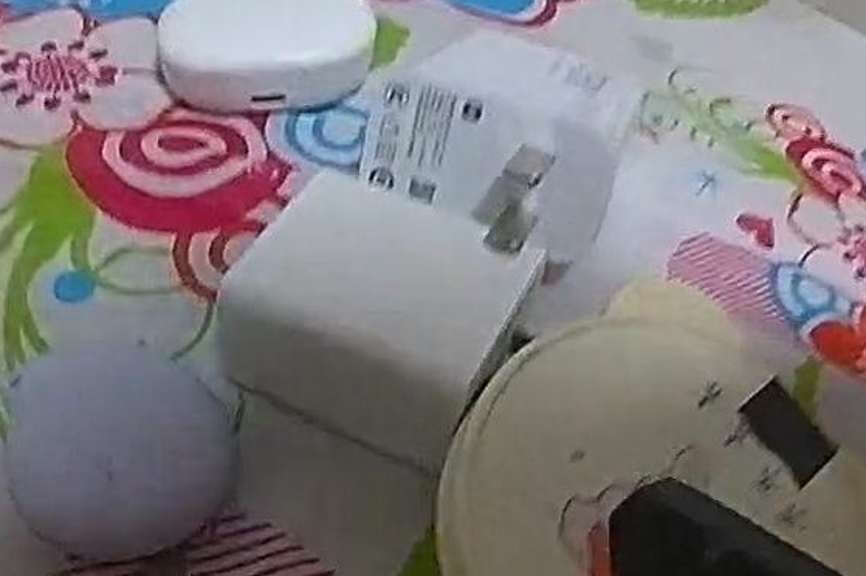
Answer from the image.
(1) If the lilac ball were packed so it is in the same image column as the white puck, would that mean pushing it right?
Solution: yes
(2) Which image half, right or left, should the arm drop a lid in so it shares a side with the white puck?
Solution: left
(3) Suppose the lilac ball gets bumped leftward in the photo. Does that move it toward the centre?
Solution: no
